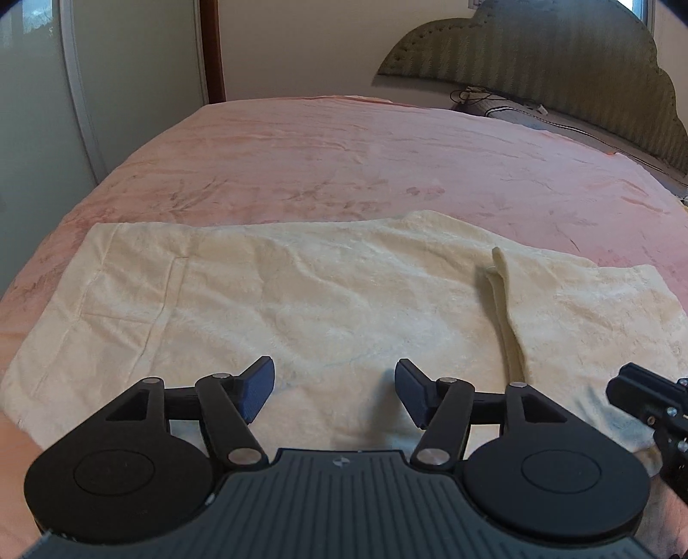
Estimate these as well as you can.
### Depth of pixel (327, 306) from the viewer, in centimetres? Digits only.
20.3

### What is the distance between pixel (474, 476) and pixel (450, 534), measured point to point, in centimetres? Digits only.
1.6

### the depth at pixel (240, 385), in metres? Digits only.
0.116

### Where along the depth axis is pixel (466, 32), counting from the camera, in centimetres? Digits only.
93.7

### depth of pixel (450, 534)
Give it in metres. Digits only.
0.037

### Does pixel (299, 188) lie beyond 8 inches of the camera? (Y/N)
Y

